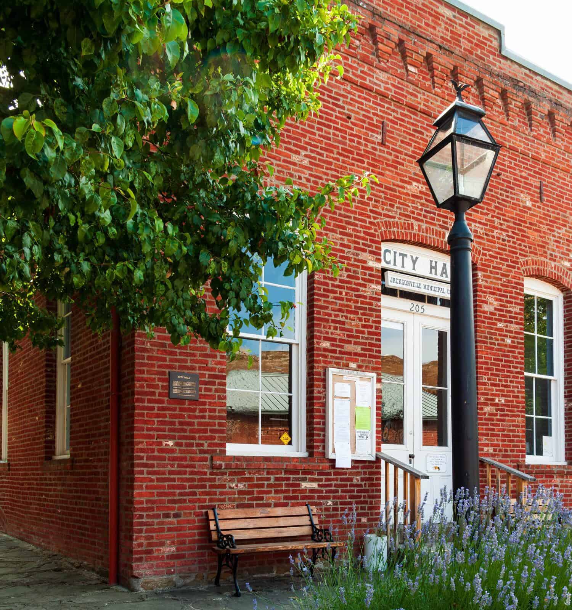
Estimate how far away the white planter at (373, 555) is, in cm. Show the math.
Opposite edges: (374, 534), (373, 571)
Real size ~ 35.5 cm
Size in pixels = sqrt((374 - 373)**2 + (571 - 534)**2) = 37 px
Focal length ~ 750 px
Distance from the camera = focal length * real size / size in pixels = 750 * 35.5 / 37 = 719.6 cm
